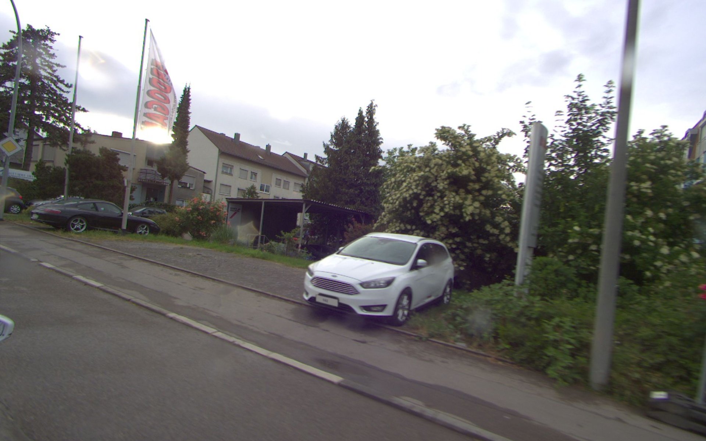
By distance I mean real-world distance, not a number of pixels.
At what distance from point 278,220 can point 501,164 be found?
22837 millimetres

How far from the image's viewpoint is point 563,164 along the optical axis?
806 centimetres

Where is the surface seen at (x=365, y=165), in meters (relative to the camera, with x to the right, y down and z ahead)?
(0.90, -5.25, 30.47)

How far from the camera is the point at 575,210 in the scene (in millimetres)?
8512

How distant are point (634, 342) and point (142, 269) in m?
9.20

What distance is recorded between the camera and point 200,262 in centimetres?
1008

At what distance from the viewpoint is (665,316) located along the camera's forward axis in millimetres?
5457

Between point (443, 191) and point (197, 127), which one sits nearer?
point (443, 191)

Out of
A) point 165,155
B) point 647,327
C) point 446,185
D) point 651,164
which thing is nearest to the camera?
point 647,327

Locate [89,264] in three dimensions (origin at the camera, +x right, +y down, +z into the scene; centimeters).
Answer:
(-596, 74, 815)

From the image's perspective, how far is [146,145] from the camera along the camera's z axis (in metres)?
34.4

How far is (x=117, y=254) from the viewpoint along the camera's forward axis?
9.83m

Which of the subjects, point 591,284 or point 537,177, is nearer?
point 537,177

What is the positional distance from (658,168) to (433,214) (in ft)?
17.8

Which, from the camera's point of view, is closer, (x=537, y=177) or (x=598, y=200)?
(x=537, y=177)

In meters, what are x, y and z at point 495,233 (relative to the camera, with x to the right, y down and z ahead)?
(4.12, 0.10, 10.64)

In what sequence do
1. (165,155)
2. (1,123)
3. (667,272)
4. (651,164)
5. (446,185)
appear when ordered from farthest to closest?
(165,155), (1,123), (446,185), (651,164), (667,272)

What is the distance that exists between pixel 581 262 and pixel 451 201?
3.80 metres

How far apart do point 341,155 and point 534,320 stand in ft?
85.5

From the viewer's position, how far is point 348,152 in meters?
30.0

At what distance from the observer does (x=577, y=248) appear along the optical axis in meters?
8.31

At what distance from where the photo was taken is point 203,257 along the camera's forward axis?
11.0m

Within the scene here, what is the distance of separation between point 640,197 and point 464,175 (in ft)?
13.2
